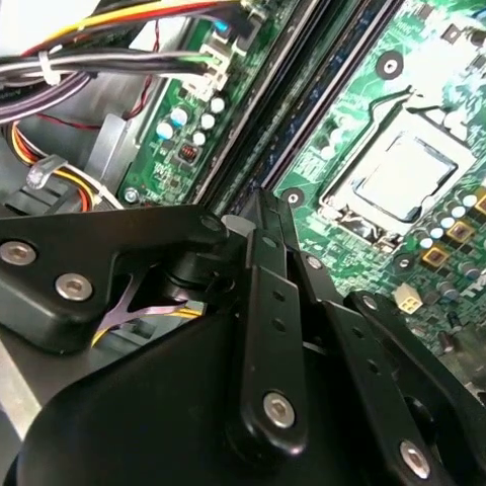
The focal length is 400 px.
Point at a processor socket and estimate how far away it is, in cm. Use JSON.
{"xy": [404, 164], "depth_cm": 19.2}
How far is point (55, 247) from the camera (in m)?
0.081
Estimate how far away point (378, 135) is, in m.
0.188
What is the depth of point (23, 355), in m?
0.070
